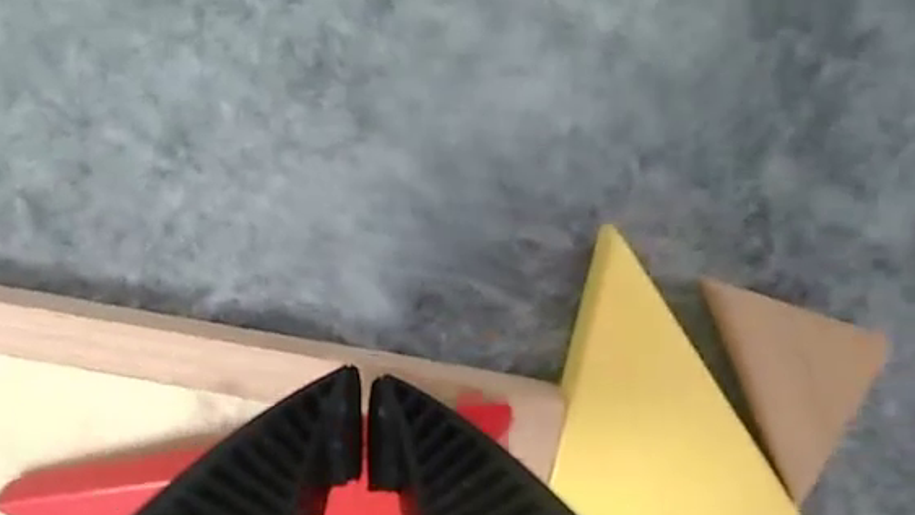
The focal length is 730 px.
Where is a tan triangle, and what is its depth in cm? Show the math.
Pixel: (795, 371)
Edges: (747, 394), (884, 338)
Apparent span = sqrt((884 - 747)^2 + (394 - 338)^2) = 148 px
Actual span: about 2.7 cm
Depth = focal length * actual span / apparent span = 730 * 2.7 / 148 = 13.3 cm
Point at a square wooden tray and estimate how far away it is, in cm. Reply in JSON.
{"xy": [130, 330], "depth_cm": 13.0}
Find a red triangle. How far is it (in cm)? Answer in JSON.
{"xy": [65, 497], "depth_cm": 13.8}
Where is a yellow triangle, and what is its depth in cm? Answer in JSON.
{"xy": [657, 455], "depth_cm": 14.0}
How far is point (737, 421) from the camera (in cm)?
13.8
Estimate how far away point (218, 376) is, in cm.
13.2
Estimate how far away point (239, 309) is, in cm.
14.0
